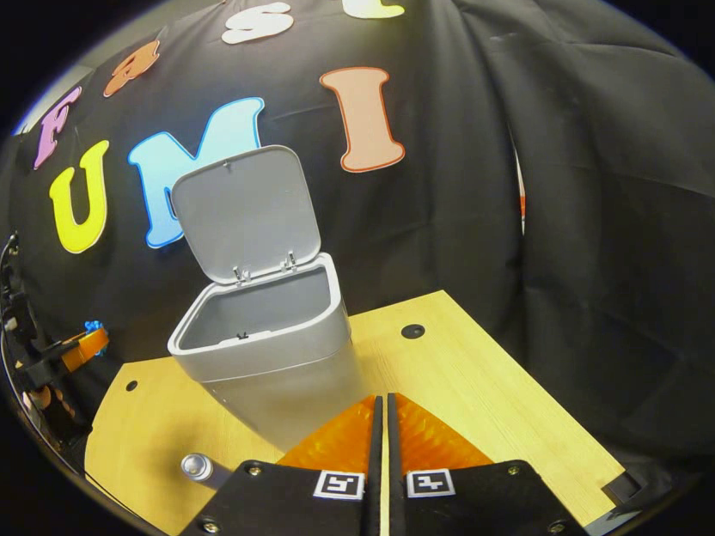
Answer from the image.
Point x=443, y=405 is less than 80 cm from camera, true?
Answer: Yep
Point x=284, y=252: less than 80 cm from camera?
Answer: Yep
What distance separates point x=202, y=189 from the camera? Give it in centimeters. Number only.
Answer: 33.3
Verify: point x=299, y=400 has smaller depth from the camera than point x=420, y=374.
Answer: Yep
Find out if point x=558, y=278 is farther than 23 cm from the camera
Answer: Yep
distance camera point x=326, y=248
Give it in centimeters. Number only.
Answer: 66.9
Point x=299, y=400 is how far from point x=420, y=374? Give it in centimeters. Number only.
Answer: 28.0
